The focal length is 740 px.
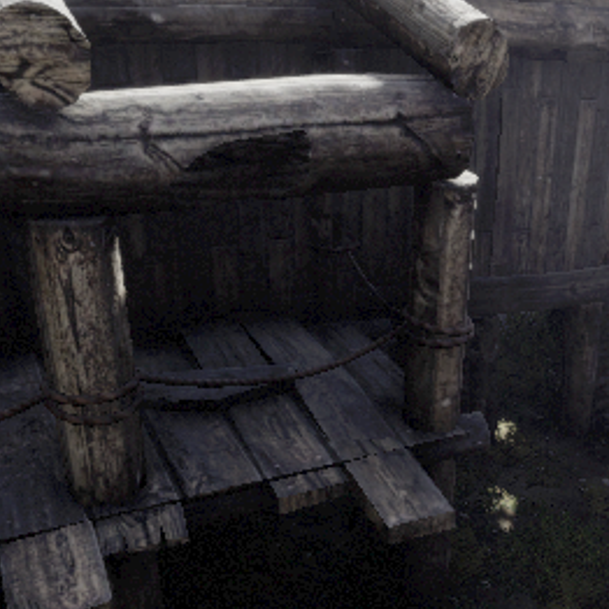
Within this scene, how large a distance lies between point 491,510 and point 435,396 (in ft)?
8.88

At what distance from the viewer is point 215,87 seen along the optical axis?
4519 mm

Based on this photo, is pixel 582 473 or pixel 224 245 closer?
pixel 224 245

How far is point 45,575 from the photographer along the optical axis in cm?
427

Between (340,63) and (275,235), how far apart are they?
1.48 meters

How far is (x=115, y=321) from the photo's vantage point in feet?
14.9

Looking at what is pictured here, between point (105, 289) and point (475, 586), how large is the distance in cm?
408

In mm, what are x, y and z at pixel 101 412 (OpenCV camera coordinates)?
(-1120, 665, 4600)

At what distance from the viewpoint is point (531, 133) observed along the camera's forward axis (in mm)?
7625

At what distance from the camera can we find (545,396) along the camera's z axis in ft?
32.1

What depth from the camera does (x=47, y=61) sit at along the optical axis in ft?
13.5

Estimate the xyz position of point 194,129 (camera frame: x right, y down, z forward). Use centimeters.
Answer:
(-50, -83, 434)

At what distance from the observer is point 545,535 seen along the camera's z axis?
6.49 metres

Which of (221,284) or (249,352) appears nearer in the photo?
(249,352)

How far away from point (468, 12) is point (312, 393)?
2804 mm

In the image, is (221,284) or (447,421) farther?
(221,284)

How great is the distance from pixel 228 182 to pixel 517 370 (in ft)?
23.8

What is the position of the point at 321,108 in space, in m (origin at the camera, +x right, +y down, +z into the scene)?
(0.15, -1.03, 4.53)

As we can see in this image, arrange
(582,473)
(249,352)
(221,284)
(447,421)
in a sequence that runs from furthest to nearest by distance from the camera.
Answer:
(582,473) > (221,284) > (249,352) > (447,421)

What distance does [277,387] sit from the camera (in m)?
5.94

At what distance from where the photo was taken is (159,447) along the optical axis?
536 cm

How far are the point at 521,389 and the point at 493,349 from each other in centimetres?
216

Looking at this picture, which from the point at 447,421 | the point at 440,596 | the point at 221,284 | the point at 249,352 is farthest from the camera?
the point at 221,284
